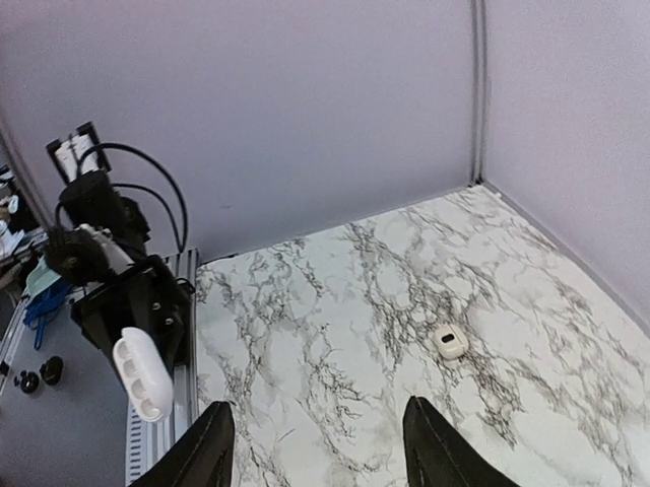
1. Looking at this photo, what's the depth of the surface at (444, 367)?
449 mm
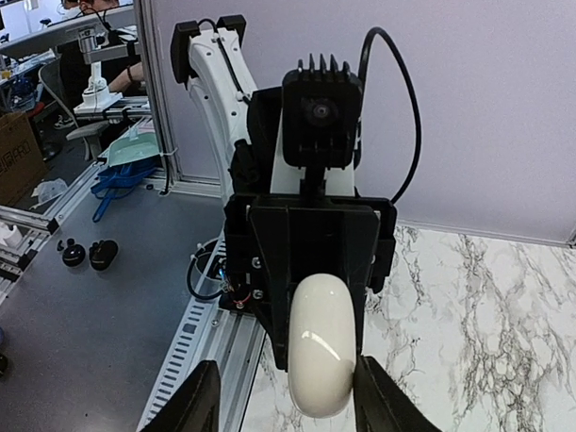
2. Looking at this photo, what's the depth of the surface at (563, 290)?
480 mm
